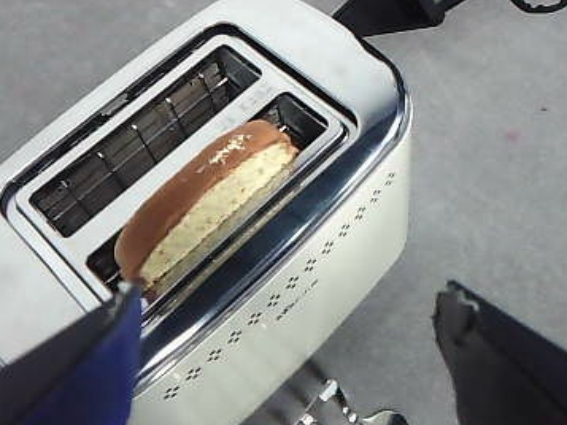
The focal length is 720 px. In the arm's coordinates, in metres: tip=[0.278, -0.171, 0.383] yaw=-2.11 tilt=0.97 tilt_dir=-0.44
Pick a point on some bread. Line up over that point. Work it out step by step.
Bread: at (207, 197)
Spot straight below the gripper: below the image
Gap right in the image ≈ -0.059 m
Gap up in the image ≈ 0.116 m
Image right, in the arm's axes = (cos(yaw), sin(yaw)) = (cos(-2.11), sin(-2.11)) = (-0.513, -0.858)
Image up, in the arm's axes = (-sin(yaw), cos(yaw)) = (0.858, -0.513)
Move = gap right × image right + gap up × image up = -0.059 × (-0.513, -0.858) + 0.116 × (0.858, -0.513) = (0.130, -0.009) m
Target = tip + move = (0.278, -0.171) + (0.130, -0.009) = (0.408, -0.180) m
Distance to move = √(0.130² + (-0.009)²) = 0.130 m
Lined up to begin with (within 0.02 m)? 0.130 ≥ 0.02, so no
